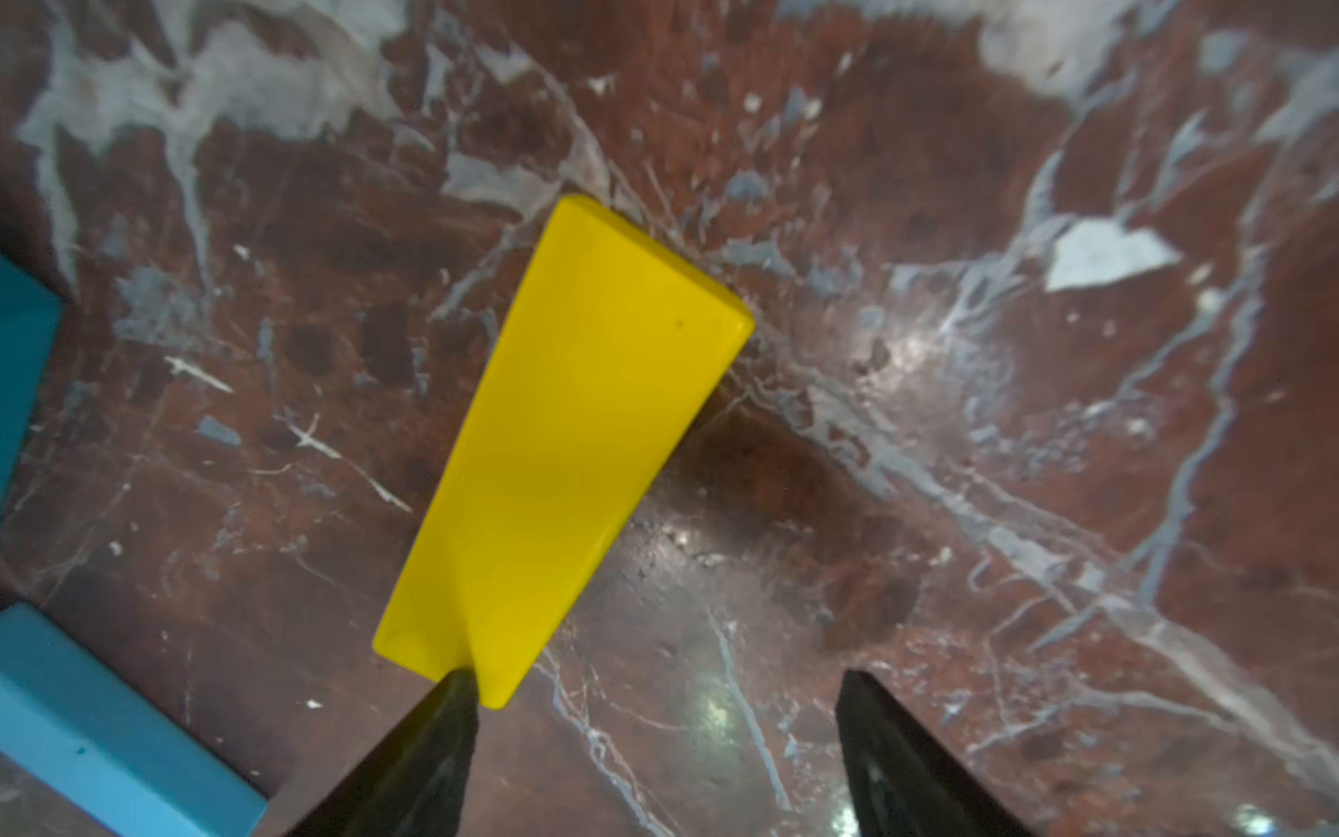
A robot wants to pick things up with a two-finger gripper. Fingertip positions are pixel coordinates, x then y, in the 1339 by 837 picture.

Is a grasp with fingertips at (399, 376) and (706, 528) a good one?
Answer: Yes

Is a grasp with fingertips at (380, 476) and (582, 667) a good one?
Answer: Yes

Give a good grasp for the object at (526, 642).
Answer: [[415, 404], [667, 548]]

